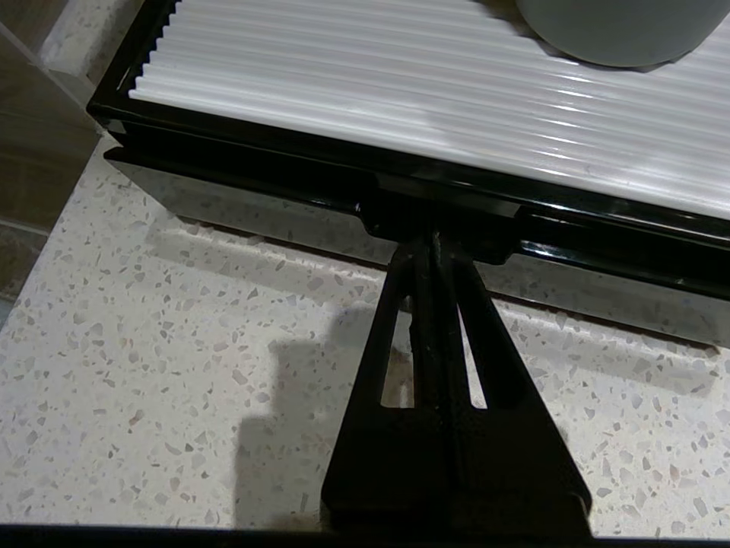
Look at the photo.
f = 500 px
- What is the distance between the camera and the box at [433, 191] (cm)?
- about 13.2 cm
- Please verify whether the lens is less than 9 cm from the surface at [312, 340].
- no
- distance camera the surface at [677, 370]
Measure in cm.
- about 17.1 cm
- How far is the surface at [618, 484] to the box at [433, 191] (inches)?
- about 4.6 in
